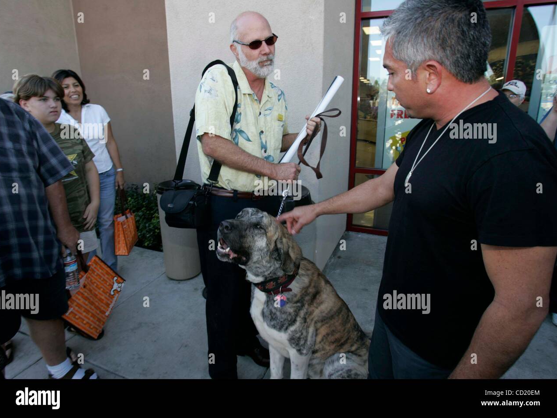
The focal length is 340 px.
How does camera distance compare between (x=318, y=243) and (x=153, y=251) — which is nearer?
(x=318, y=243)

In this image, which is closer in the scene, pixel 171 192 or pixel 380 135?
pixel 171 192

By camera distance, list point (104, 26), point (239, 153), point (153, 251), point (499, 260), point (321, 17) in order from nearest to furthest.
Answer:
point (499, 260), point (239, 153), point (321, 17), point (153, 251), point (104, 26)

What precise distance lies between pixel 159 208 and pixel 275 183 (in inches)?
96.0

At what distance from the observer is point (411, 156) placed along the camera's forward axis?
1.55 m

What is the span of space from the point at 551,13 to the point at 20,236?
6.17 m

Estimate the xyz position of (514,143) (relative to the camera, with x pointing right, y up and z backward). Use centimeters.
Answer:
(76, 21, -108)

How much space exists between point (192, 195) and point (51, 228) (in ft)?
3.28

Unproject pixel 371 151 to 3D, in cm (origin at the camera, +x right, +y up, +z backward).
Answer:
(152, 94, -554)

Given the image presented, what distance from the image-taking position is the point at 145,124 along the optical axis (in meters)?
7.10

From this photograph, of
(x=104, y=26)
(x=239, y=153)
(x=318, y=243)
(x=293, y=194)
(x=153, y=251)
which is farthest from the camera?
(x=104, y=26)

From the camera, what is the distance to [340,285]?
427 cm

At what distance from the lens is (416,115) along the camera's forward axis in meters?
1.46

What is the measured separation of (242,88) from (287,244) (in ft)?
3.69

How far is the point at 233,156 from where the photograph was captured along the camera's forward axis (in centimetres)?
223

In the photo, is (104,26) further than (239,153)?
Yes

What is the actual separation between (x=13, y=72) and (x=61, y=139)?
4529 mm

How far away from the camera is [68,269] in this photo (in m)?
2.72

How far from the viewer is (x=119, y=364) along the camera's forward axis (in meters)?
3.07

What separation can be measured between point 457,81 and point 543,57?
4.53m

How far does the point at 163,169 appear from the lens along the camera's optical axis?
7225mm

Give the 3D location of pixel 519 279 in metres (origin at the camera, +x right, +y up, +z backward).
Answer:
(0.77, -0.23, -1.08)

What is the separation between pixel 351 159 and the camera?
5.54 metres
